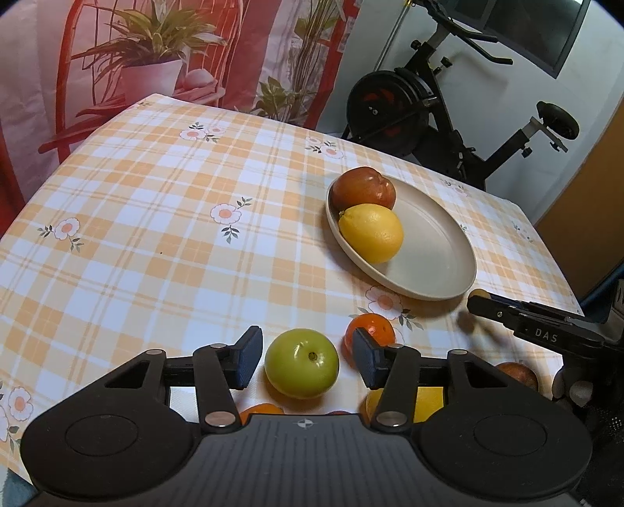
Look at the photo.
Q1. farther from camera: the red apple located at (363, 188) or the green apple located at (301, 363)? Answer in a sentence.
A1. Of the red apple located at (363, 188) and the green apple located at (301, 363), the camera is farther from the red apple.

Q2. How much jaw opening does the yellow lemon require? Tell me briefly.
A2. The yellow lemon has a width of 0.060 metres.

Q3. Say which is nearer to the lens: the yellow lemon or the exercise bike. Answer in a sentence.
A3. Looking at the yellow lemon and the exercise bike, what sits nearer the lens is the yellow lemon.

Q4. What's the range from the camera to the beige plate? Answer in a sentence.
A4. In camera coordinates, the beige plate has a depth of 0.340 metres.

